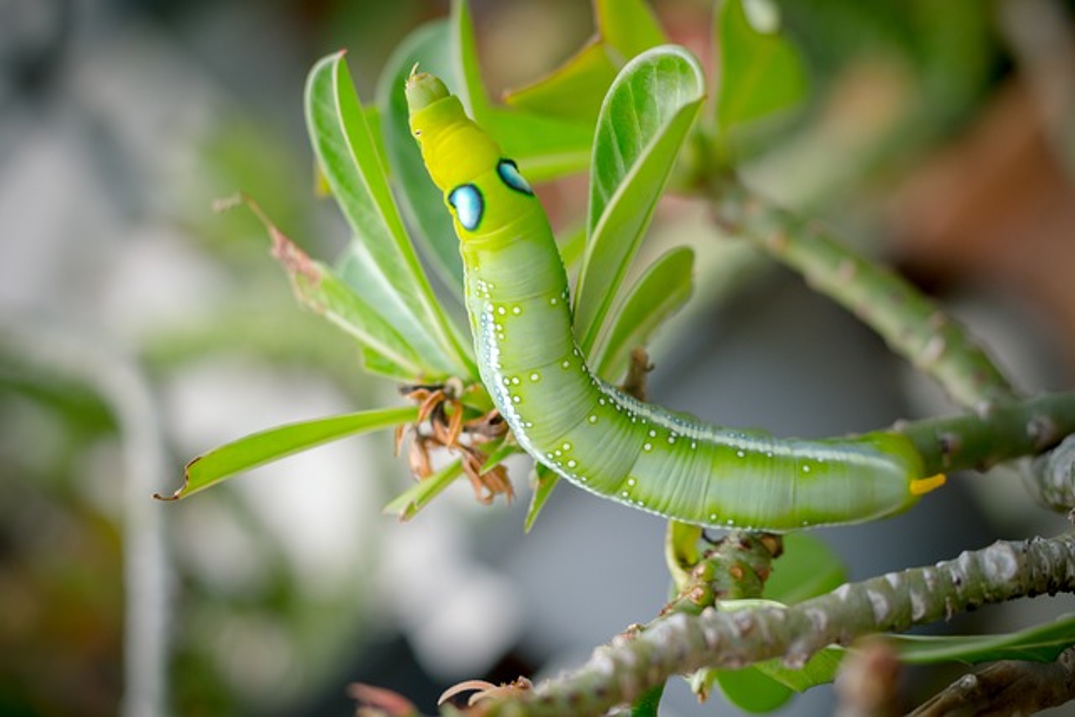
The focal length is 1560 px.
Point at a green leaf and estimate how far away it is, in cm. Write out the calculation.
Position in the image: (377, 222)
Edges: (316, 64), (440, 376)
Span in the image = √((440 - 316)² + (376 - 64)²) = 336 px
True span ≈ 3.5 cm
Depth = focal length × true span / span in the image = 1560 × 3.5 / 336 = 16.2 cm
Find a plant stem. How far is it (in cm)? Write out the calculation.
Position in the image: (865, 293)
Edges: (707, 185), (1013, 397)
Span in the image = √((1013 - 707)² + (397 - 185)²) = 372 px
True span ≈ 4.4 cm
Depth = focal length × true span / span in the image = 1560 × 4.4 / 372 = 18.5 cm
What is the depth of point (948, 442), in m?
0.16
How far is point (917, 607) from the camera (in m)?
0.13
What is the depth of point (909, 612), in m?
0.13
